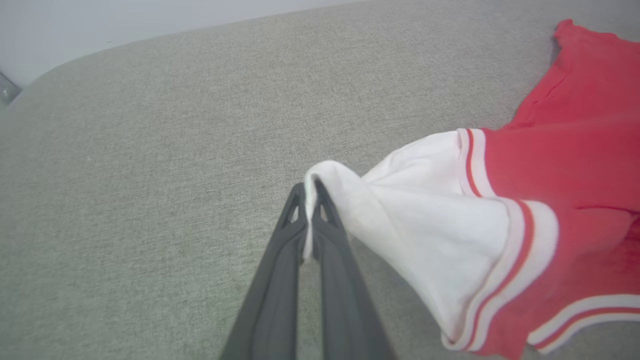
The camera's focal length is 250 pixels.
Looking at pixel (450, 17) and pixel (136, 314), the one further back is pixel (450, 17).
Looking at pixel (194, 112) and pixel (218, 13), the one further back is pixel (218, 13).
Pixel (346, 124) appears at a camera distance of 21cm.
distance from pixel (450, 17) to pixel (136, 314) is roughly 43cm
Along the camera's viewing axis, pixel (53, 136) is 23cm out.
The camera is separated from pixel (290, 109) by 22cm.
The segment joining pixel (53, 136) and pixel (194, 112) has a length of 15cm.
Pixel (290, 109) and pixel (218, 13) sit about 46cm from each other.
